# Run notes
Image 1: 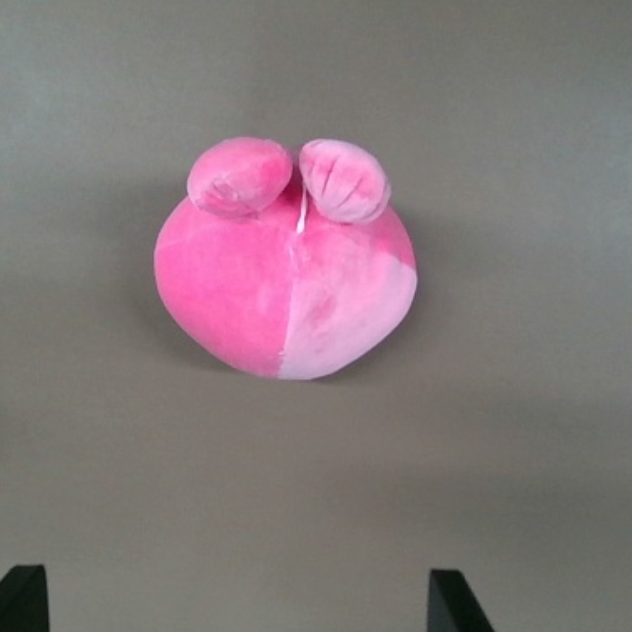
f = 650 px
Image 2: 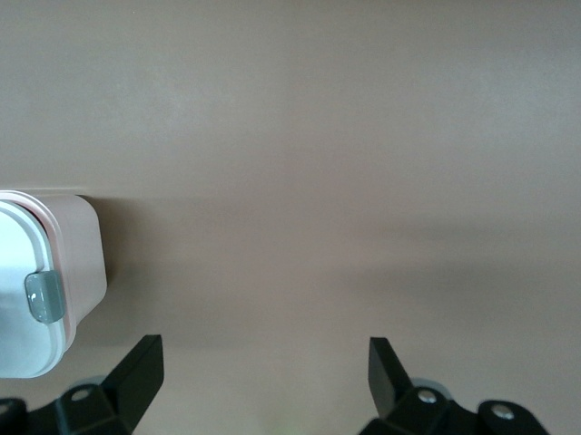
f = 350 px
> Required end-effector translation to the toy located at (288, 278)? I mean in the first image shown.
0.013 metres right, 0.076 metres up and 0.238 metres forward
